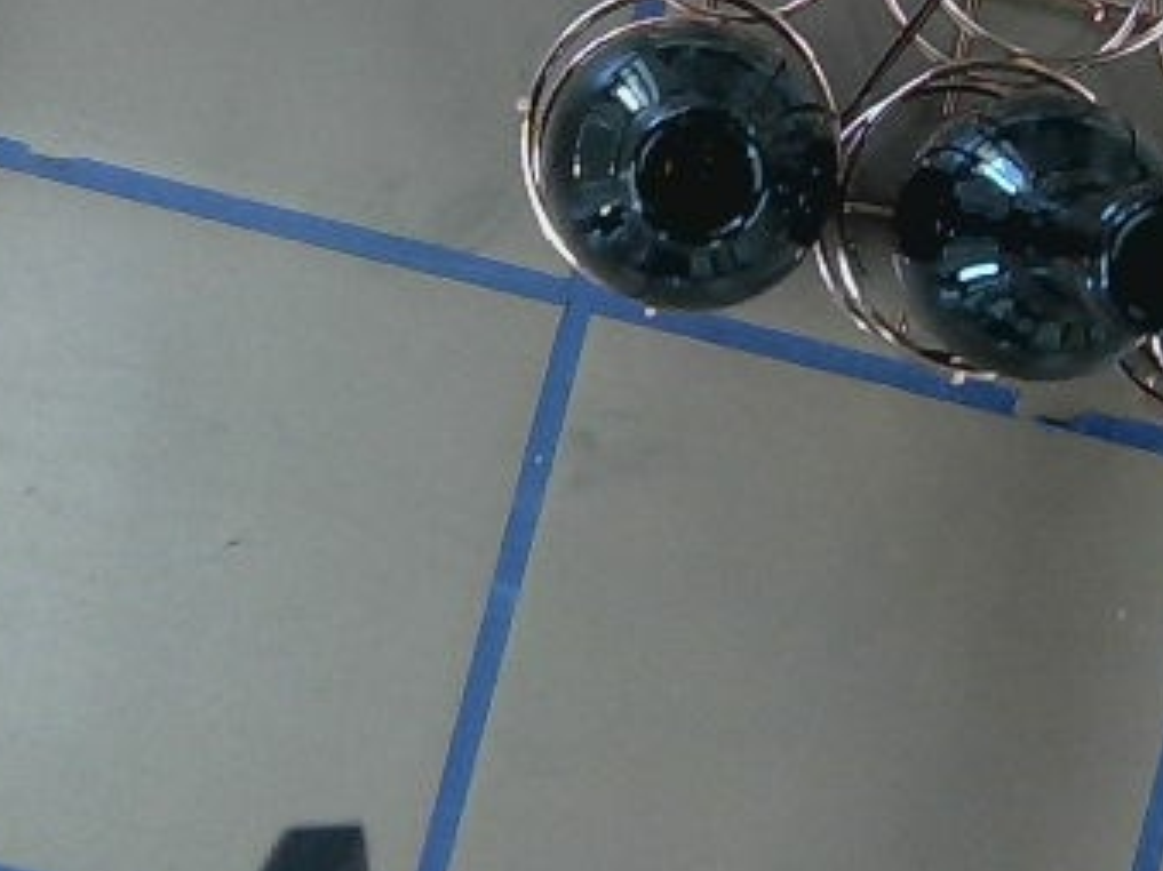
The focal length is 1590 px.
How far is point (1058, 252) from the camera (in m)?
0.35
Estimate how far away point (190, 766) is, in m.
0.53
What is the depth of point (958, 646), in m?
0.54
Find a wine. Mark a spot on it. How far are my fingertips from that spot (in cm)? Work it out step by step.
Where the fingertips would meet: pixel (845, 852), depth ≈ 16.0 cm
Wine: pixel (691, 145), depth ≈ 28.2 cm
Forward = object depth − fingertip depth = 28.2 − 16.0 = 12.2 cm
Right of the fingertips ≈ -1.9 cm
Down from the fingertips ≈ -8.0 cm
Distance = √(forward² + right² + down²) = √(12.2² + (-1.9)² + (-8.0)²) = 14.7 cm
